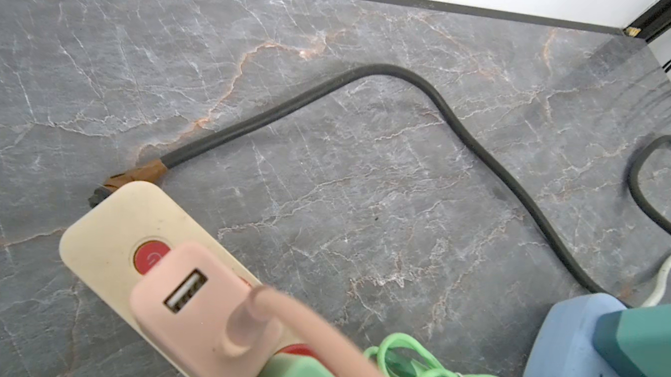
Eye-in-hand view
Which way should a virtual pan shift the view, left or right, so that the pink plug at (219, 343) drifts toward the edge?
right
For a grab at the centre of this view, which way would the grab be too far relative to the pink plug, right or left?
right
